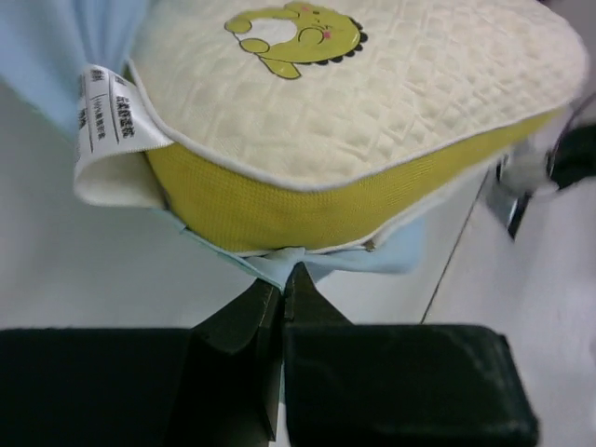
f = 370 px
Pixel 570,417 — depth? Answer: Pixel 570,417 sits about 27.6 in away.
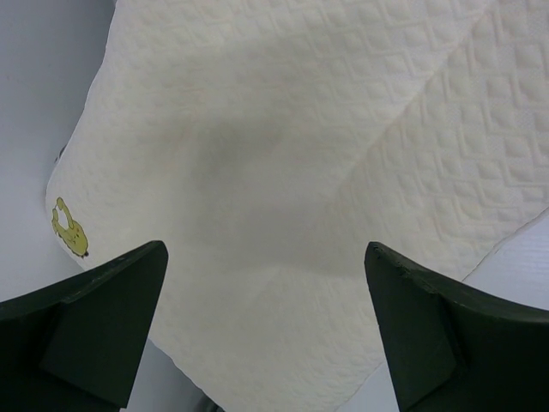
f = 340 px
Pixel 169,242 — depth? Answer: Pixel 169,242 sits about 10.8 in away.
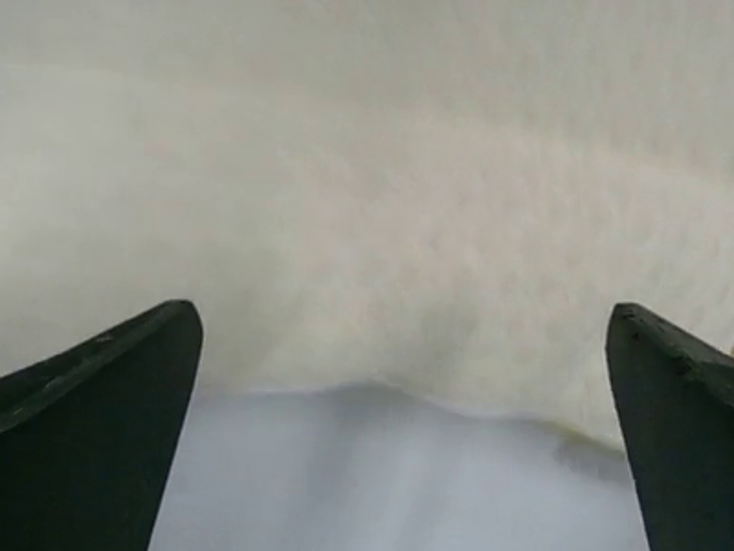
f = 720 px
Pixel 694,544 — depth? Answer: Pixel 694,544 sits about 4.0 in away.
